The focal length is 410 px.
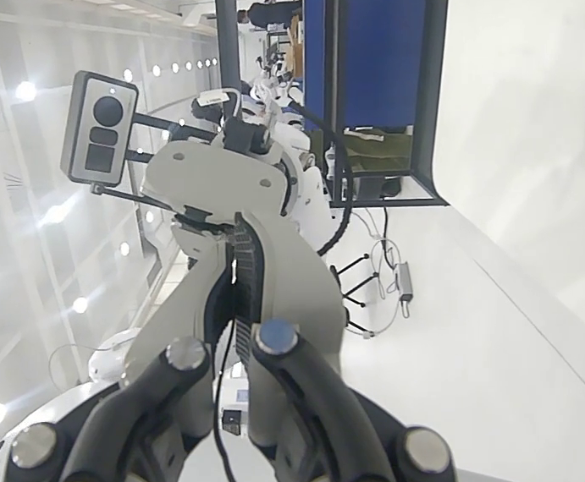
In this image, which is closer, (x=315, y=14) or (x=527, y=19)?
(x=527, y=19)

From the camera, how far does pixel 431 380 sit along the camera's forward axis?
8.220 feet

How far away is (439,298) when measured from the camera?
245.8cm

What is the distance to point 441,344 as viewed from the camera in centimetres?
238.4

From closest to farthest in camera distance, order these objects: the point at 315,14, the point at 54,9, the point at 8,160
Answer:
the point at 315,14 → the point at 8,160 → the point at 54,9

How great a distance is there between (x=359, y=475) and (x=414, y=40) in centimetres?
179.1

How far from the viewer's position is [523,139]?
1.547 feet

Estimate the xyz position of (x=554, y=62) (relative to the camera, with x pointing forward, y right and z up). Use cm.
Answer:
(41.6, 24.9, 16.9)

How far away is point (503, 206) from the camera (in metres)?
0.51

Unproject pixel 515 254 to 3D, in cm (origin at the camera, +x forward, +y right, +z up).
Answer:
(48.7, 24.6, -1.4)

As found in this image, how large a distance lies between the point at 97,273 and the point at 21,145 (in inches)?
81.48

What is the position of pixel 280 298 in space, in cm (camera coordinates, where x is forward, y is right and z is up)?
(10.0, -0.2, -1.4)

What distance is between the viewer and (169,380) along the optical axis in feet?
0.24

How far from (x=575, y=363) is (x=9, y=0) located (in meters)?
5.80

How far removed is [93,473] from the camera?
0.06 metres

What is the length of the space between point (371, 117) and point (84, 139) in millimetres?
1632

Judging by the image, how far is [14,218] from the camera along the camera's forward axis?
4.18 meters

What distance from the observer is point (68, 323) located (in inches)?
194.90

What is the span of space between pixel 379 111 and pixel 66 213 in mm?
4521

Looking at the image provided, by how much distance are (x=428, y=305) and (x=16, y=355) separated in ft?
14.32

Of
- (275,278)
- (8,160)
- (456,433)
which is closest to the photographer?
(275,278)

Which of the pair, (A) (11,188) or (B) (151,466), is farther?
(A) (11,188)

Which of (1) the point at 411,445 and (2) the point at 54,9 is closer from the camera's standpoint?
(1) the point at 411,445
